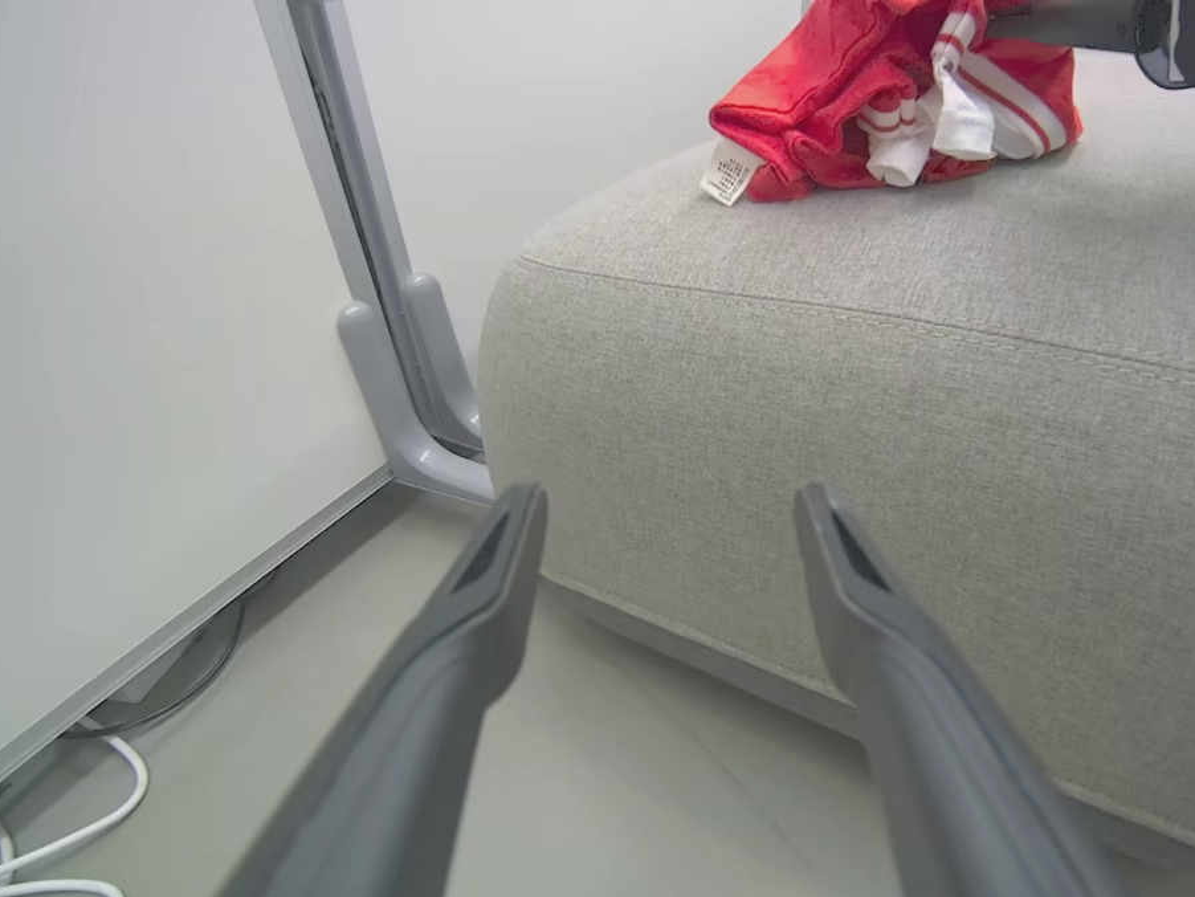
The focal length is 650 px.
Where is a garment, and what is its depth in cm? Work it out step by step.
Position in the image: (893, 97)
Edge pixels: (712, 110), (1072, 67)
Size in pixels = sqrt((1072 - 712)^2 + (110 - 67)^2) = 363 px
Actual size ≈ 17.9 cm
Depth = focal length * actual size / size in pixels = 650 * 17.9 / 363 = 32.1 cm
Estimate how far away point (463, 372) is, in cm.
69.7
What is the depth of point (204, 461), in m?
0.493
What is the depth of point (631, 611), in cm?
42.7
